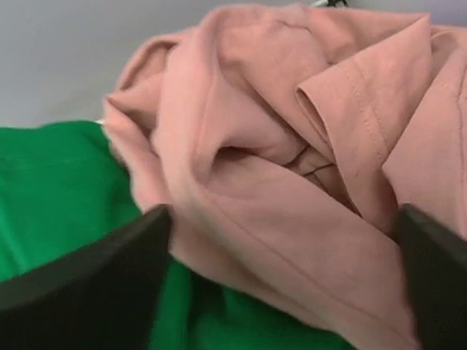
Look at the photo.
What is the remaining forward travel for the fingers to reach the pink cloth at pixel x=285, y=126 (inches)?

1.8 inches.

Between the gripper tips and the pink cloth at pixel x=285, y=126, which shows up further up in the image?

The pink cloth at pixel x=285, y=126.

